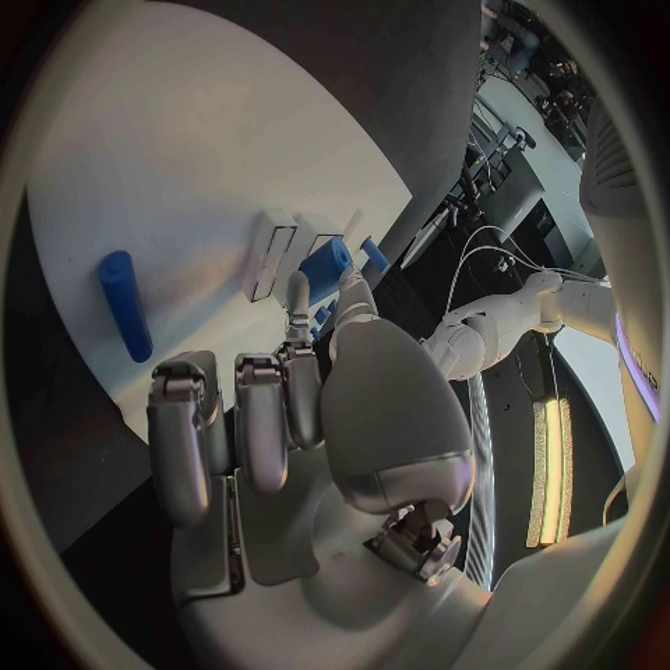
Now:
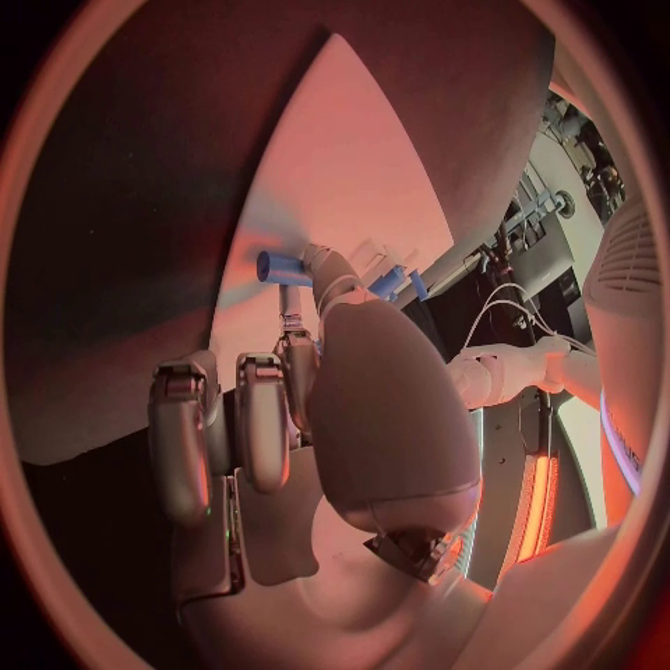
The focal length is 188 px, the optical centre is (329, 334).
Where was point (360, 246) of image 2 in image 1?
[255, 225]
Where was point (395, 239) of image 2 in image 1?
[315, 200]
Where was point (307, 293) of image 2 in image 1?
[214, 313]
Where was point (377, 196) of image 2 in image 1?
[235, 138]
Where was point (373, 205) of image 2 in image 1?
[237, 156]
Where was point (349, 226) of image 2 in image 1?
[212, 203]
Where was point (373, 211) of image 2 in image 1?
[243, 165]
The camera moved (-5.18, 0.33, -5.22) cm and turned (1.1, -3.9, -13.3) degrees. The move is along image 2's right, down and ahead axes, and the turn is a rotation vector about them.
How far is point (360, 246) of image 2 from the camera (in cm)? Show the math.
Match in image 1: (255, 225)
Lens distortion: too large to triangulate
Depth ≈ 15.6 cm
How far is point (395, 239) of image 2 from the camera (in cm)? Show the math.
Match in image 1: (315, 200)
Lens distortion: too large to triangulate
Depth ≈ 17.7 cm
